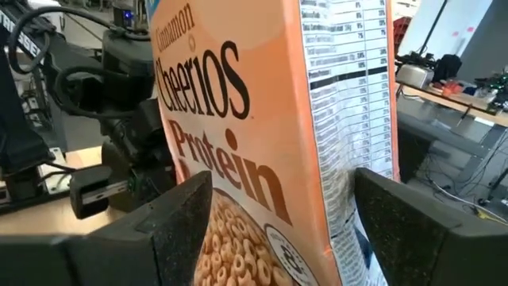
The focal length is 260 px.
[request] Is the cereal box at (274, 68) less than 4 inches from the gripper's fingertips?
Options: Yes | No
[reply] Yes
